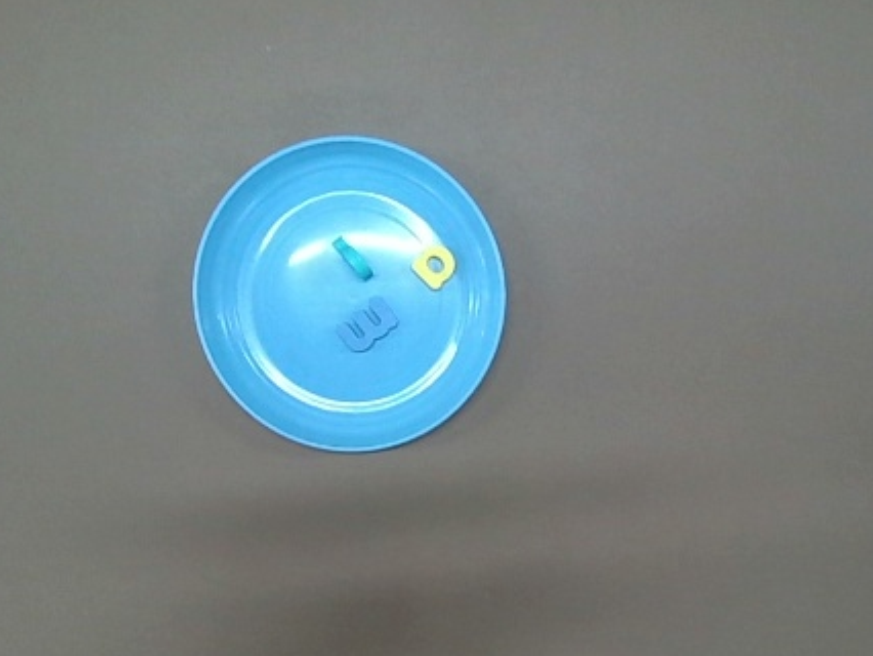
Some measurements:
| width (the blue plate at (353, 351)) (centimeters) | 20 |
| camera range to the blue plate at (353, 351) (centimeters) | 52 |
